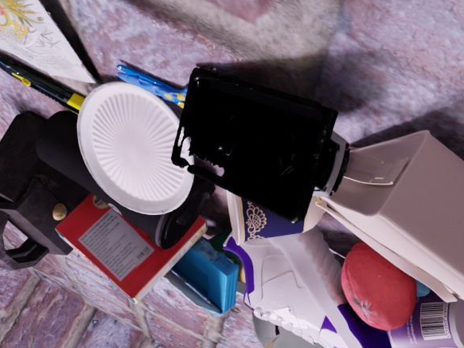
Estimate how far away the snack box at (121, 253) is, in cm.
96.7
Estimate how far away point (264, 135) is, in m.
0.59
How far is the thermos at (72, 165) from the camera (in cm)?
91.6
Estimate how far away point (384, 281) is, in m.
0.72
